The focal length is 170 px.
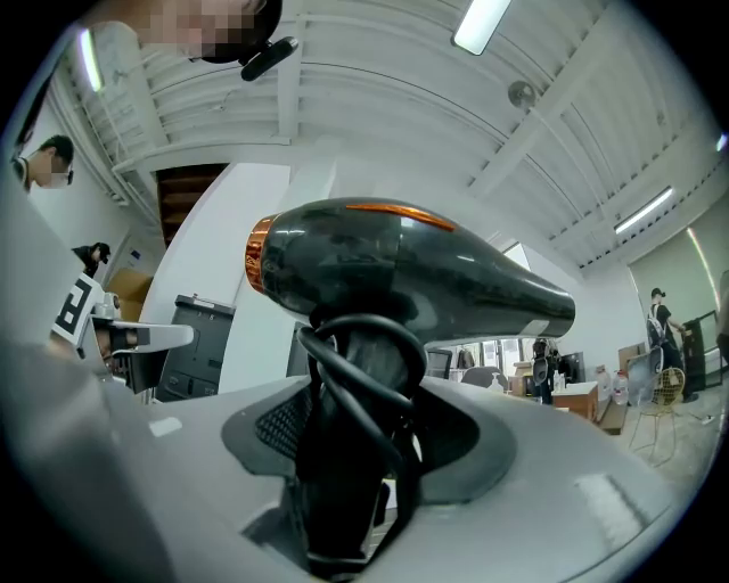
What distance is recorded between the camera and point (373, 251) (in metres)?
0.077

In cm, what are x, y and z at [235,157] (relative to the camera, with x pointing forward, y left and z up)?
(111.3, 119.5, 121.7)

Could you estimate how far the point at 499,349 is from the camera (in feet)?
15.127

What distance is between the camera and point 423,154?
4.314ft

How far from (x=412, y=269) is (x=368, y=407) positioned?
7.0cm

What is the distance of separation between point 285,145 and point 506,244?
5.850 m

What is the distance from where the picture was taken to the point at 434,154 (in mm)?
1296

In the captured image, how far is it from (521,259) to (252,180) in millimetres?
6210

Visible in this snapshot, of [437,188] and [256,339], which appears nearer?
[256,339]

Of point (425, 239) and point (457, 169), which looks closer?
point (425, 239)

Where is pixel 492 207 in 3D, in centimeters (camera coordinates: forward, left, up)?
(156.3, -141.6, 92.6)

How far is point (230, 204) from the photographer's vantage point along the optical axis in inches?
50.37

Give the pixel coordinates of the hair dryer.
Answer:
(387, 269)

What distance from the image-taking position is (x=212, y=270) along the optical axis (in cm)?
128.7

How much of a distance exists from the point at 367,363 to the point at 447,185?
1973mm

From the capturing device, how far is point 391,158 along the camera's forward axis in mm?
1353

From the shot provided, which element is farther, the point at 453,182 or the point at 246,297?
the point at 453,182

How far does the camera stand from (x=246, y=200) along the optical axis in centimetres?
149.3
